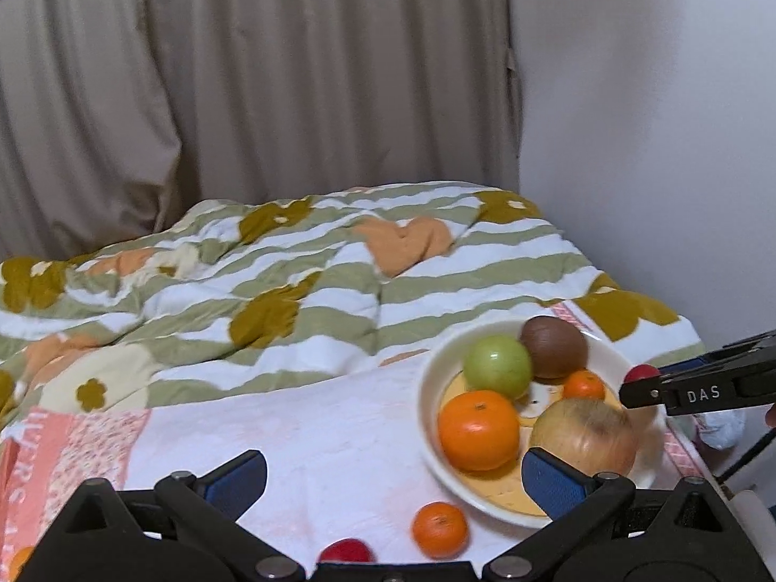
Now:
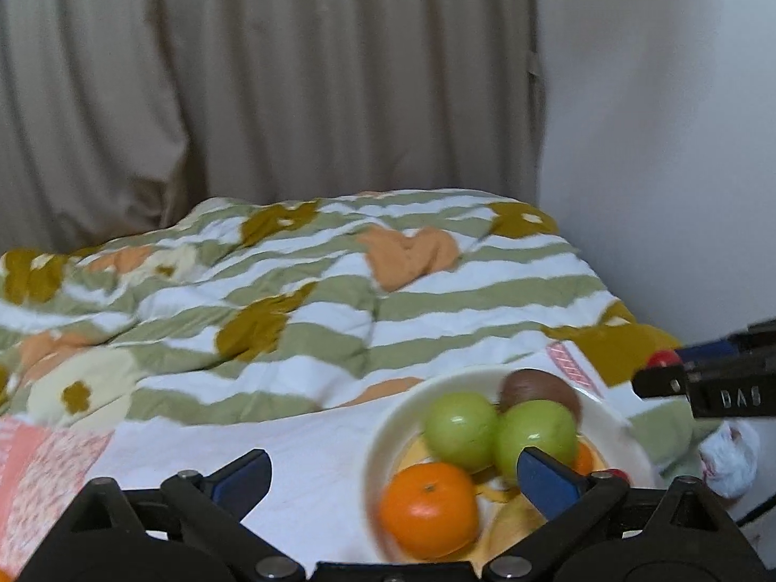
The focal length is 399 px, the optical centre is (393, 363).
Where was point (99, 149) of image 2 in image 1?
[92, 156]
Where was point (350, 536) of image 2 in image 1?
[407, 467]
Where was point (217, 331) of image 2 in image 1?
[229, 322]
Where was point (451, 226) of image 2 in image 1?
[442, 215]
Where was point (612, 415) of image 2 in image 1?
[616, 352]
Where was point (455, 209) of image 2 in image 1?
[442, 199]
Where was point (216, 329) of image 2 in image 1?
[227, 320]
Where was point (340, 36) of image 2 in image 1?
[325, 39]
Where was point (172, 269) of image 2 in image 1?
[174, 269]
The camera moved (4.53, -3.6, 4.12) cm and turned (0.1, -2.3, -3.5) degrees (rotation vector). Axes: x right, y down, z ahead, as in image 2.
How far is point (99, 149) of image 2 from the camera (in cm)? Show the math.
Same point in image 1: (92, 156)
Lens distortion: too large to triangulate
Estimated depth ≈ 83.8 cm
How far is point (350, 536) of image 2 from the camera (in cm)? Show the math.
Same point in image 1: (407, 467)
Lens distortion: too large to triangulate
Estimated depth ≈ 24.2 cm
